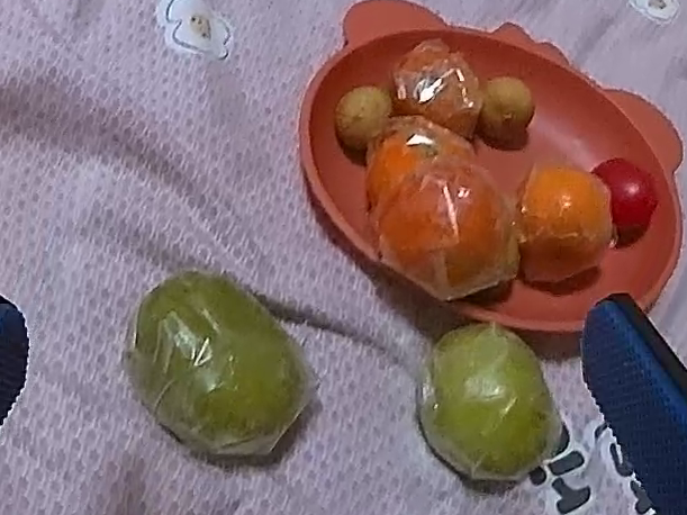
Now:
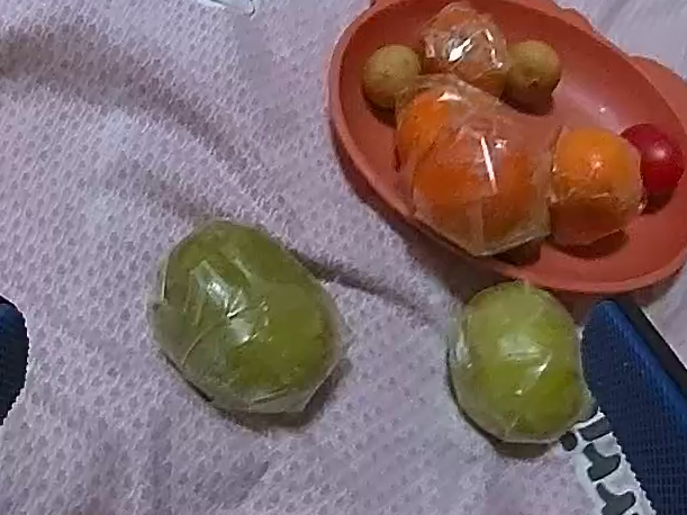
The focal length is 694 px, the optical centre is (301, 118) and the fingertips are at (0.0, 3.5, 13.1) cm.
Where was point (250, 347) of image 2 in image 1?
[216, 395]
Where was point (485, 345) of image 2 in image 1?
[450, 387]
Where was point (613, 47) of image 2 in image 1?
[588, 80]
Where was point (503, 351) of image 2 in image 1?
[468, 392]
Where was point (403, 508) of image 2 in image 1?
out of view
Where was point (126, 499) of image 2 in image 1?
out of view
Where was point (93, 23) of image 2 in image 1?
[67, 74]
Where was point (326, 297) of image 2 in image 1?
[293, 343]
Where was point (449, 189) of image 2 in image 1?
[412, 237]
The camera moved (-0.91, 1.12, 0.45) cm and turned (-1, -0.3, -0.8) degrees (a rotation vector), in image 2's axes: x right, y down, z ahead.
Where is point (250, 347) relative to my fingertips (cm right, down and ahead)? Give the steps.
Match in image 1: (216, 395)
Lens distortion: too large to triangulate
Depth by eye ≈ 16.4 cm
Right of the camera ≈ -1.3 cm
Down from the camera ≈ 5.6 cm
From the fingertips = (right, down, depth) - fingertips = (-1.3, 5.6, 16.4) - (0.0, 3.5, 13.1) = (-1.3, 2.1, 3.3) cm
Is that point where the fingertips would close? no
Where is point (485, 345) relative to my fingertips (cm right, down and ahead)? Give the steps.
Match in image 1: (450, 387)
Lens distortion: large, but it mostly cancels out here
Corrected for the turn = (450, 387) rotated by (1, 0.3, 0.8) degrees = (449, 376)
Parallax in x = 449 - 485 = -36 px
Pixels from centre = 449 - 301 = 148 px
Depth = (focal length * move right - pixels from centre * move ahead) / parallax = (694 * (-0.91) - 148 * 0.45) / (-36) = (-631.54 - 66.6) / (-36) = -698.14 / (-36) = 19.4 cm
Right of the camera ≈ 5.5 cm
Down from the camera ≈ 6.8 cm
From the fingertips = (right, down, depth) - fingertips = (5.5, 6.8, 19.4) - (0.0, 3.5, 13.1) = (5.5, 3.3, 6.3) cm
Is that point where the fingertips would close? no
